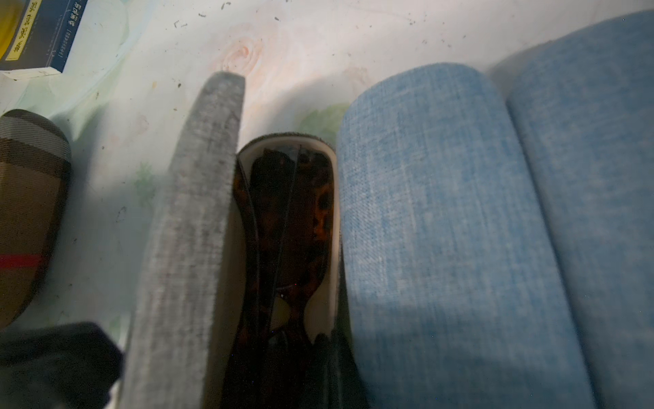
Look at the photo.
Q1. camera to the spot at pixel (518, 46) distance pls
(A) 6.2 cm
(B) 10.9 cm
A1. (B)

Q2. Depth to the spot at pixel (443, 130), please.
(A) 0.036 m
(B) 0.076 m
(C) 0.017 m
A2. (B)

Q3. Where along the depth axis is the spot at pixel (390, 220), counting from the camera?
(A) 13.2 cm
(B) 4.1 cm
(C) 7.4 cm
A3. (C)

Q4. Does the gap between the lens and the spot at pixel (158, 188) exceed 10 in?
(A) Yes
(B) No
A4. (B)

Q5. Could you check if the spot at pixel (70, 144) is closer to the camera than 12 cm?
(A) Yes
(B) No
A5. (B)

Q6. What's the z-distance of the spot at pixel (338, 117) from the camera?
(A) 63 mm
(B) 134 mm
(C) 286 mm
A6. (B)

